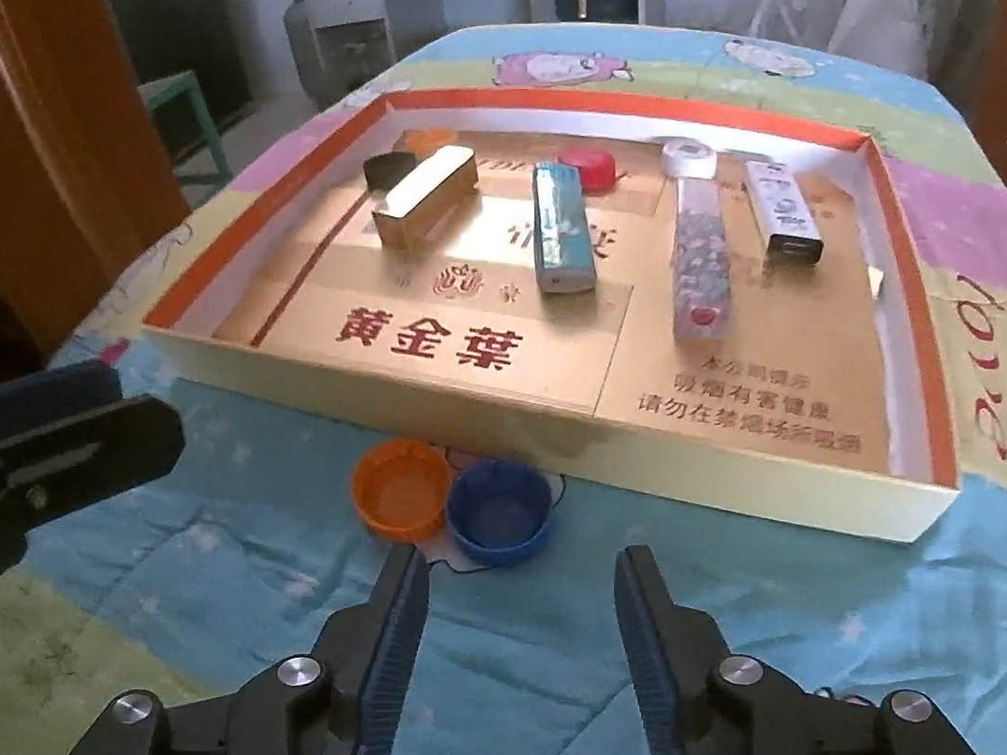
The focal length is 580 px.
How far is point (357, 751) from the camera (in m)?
0.066
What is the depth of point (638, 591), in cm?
10.1
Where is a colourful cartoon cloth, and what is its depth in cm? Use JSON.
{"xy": [537, 705], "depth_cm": 13.6}
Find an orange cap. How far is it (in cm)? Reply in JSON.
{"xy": [399, 488], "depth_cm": 17.3}
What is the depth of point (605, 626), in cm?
14.7
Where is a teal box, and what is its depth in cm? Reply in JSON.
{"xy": [562, 226], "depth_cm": 23.2}
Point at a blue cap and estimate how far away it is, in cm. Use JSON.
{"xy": [500, 512], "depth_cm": 16.8}
